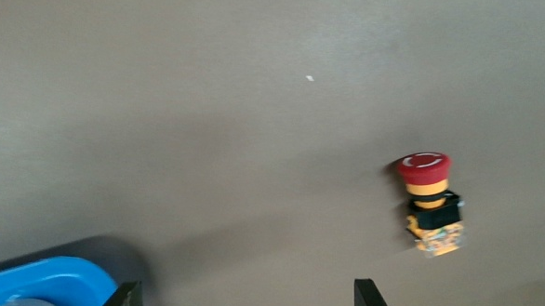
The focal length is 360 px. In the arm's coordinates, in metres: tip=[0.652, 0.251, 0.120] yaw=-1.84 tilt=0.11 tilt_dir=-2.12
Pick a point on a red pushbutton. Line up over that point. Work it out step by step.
Red pushbutton: pixel (421, 168)
Spot straight below the gripper: (240, 207)
Error right in the image ≈ 0.138 m
Error up in the image ≈ 0.033 m
Image right, in the arm's axes = (cos(yaw), sin(yaw)) = (cos(-1.84), sin(-1.84)) = (-0.266, -0.964)
Image up, in the arm's axes = (-sin(yaw), cos(yaw)) = (0.964, -0.266)
Move = error right × image right + error up × image up = 0.138 × (-0.266, -0.964) + 0.033 × (0.964, -0.266) = (-0.005, -0.142) m
Target = tip + move = (0.652, 0.251) + (-0.005, -0.142) = (0.647, 0.109) m
Length of the move = √((-0.005)² + (-0.142)²) = 0.142 m
Lined up already (within 0.02 m)? 0.142 ≥ 0.02, so no
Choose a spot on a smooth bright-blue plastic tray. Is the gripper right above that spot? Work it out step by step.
Smooth bright-blue plastic tray: pixel (85, 279)
Spot straight below the gripper: (240, 207)
Error right in the image ≈ -0.109 m
Error up in the image ≈ -0.036 m
Image right, in the arm's axes = (cos(yaw), sin(yaw)) = (cos(-1.84), sin(-1.84)) = (-0.266, -0.964)
Image up, in the arm's axes = (-sin(yaw), cos(yaw)) = (0.964, -0.266)
Move = error right × image right + error up × image up = -0.109 × (-0.266, -0.964) + (-0.036) × (0.964, -0.266) = (-0.006, 0.115) m
Target = tip + move = (0.652, 0.251) + (-0.006, 0.115) = (0.646, 0.366) m
Length of the move = √((-0.006)² + 0.115²) = 0.115 m
Lined up (within 0.02 m)? 0.115 ≥ 0.02, so no
